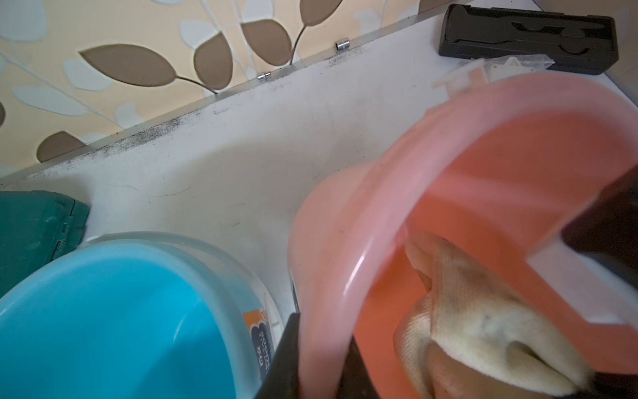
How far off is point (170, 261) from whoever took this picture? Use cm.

The camera is 13.3 cm from point (170, 261).

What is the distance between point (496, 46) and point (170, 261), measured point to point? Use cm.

Somewhere around 51.9 cm.

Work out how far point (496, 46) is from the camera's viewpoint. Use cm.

Around 36.3 cm.

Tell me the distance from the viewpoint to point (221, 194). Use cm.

Roughly 36.6 cm from the viewpoint.

